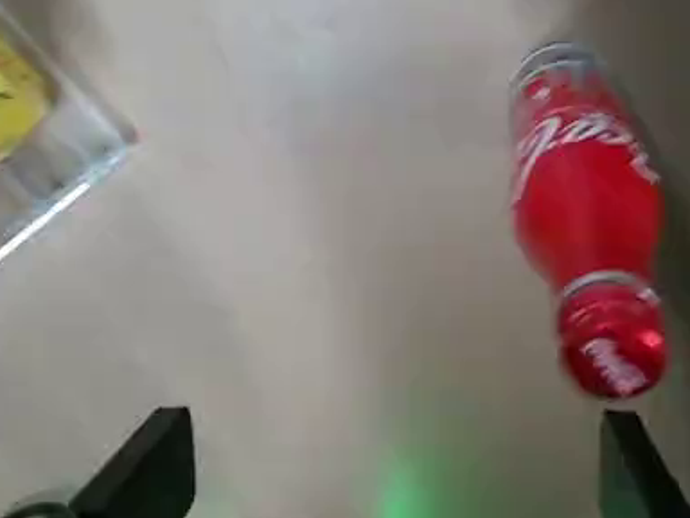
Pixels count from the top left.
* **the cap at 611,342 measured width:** 2.5 cm
